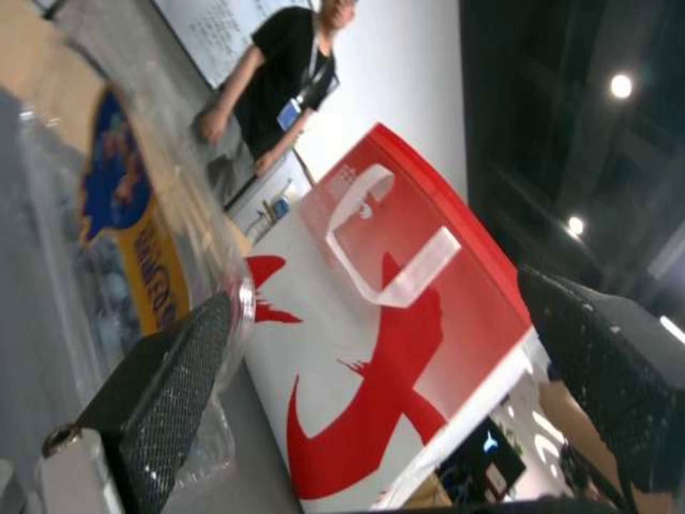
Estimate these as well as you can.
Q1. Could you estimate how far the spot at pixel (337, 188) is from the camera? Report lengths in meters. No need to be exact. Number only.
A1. 0.45

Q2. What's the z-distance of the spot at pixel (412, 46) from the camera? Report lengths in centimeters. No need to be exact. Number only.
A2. 303

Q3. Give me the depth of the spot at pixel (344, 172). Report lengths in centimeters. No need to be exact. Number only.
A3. 46

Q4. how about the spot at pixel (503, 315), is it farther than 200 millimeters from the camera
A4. Yep.

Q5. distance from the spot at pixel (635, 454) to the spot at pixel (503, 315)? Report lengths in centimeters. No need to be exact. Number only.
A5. 28

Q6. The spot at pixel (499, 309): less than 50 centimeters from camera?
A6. Yep.

